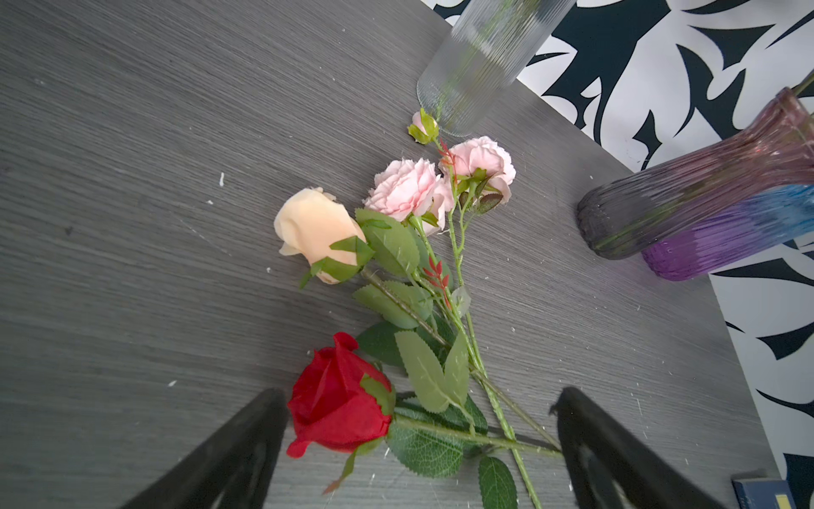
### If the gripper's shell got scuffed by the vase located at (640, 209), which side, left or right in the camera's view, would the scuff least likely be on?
Left

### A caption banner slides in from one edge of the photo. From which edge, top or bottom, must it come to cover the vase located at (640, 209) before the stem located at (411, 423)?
Top

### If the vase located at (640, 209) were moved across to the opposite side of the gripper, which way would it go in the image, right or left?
Left

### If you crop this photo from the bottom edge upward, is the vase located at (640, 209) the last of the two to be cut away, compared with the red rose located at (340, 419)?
Yes

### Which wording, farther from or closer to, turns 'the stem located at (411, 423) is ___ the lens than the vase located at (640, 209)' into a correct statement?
Closer to

